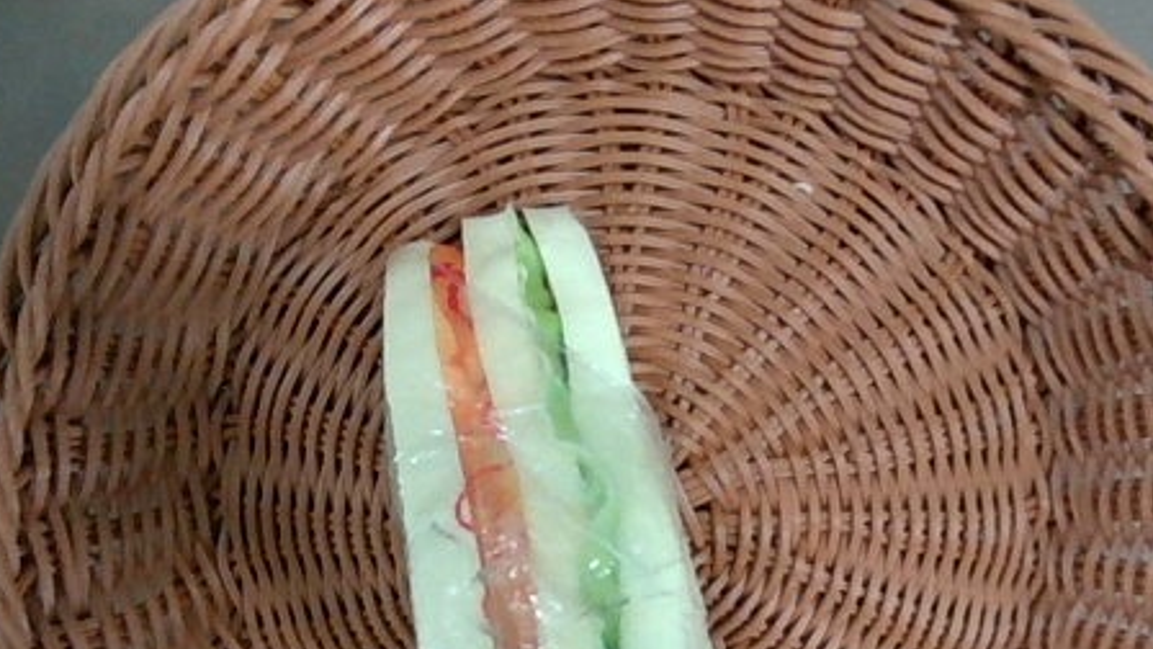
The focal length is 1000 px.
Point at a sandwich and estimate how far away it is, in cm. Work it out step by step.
Location: (549, 588)
Endpoints: (411, 590), (687, 557)
Apparent size = √((687 - 411)² + (590 - 557)²) = 278 px
Real size ≈ 5.0 cm
Depth = focal length · real size / apparent size = 1000 · 5.0 / 278 = 18.0 cm
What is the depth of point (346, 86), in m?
0.23
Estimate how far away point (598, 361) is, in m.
0.21
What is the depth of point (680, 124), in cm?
24.5
